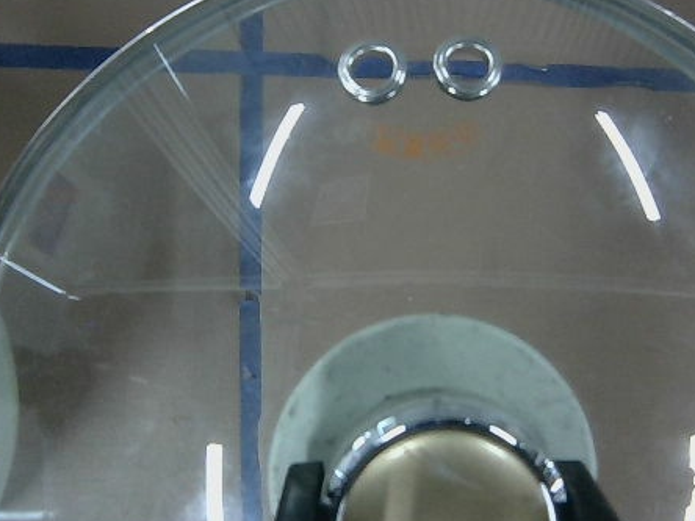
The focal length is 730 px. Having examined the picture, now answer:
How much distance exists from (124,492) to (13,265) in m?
0.184

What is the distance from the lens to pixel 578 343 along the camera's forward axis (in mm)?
348

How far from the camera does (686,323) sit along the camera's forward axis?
1.134ft

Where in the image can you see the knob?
[442, 512]

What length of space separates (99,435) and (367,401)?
0.235 metres

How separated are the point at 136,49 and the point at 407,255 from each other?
0.187 m

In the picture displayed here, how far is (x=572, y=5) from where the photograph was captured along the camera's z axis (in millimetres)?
179

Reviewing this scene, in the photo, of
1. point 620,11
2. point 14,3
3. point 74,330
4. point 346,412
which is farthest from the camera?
point 74,330

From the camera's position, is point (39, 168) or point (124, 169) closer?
point (39, 168)

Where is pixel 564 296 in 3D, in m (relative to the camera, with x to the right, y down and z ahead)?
(0.104, 0.017, 0.345)

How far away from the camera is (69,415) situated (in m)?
0.346

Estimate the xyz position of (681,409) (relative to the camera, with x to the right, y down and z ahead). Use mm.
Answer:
(163, 73, 350)

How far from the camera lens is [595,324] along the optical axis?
34.7 cm

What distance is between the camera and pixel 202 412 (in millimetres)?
359

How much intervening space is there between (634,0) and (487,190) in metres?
0.165

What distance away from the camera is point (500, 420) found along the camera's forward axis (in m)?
0.135

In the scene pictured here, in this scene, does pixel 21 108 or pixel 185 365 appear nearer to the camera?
pixel 21 108

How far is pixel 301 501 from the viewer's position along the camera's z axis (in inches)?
5.46
